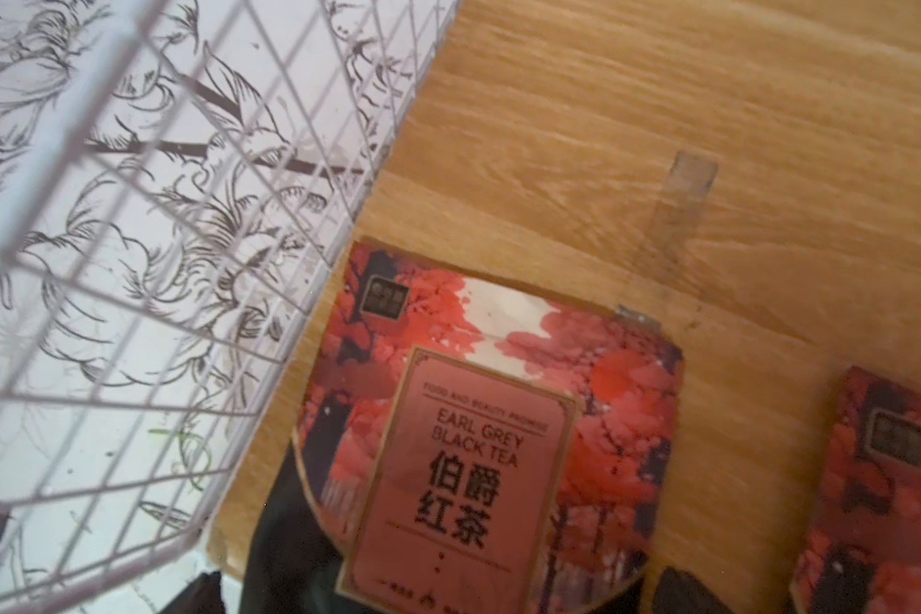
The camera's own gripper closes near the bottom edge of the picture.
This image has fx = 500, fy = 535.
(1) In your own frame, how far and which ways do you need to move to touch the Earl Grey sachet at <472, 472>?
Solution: 0.3 in right, 0.6 in up, 0.7 in forward
